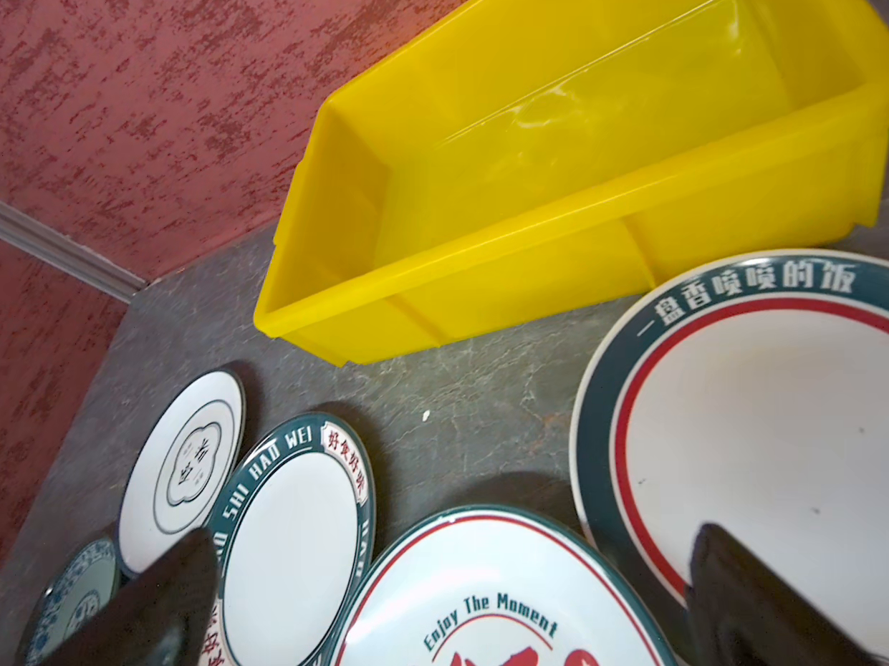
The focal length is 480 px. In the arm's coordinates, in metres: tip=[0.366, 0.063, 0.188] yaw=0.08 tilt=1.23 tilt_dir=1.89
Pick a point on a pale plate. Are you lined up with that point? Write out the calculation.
Pale plate: pixel (809, 400)
Where the gripper would land, going straight down: (660, 639)
Error right in the image ≈ 0.082 m
Error up in the image ≈ 0.081 m
Image right, in the arm's axes = (cos(yaw), sin(yaw)) = (cos(0.08), sin(0.08)) = (0.997, 0.080)
Image up, in the arm's axes = (-sin(yaw), cos(yaw)) = (-0.080, 0.997)
Move = error right × image right + error up × image up = 0.082 × (0.997, 0.080) + 0.081 × (-0.080, 0.997) = (0.075, 0.087) m
New position = tip + move = (0.366, 0.063) + (0.075, 0.087) = (0.441, 0.150) m
Length of the move = √(0.075² + 0.087²) = 0.115 m
Lined up (within 0.02 m)? 0.115 ≥ 0.02, so no
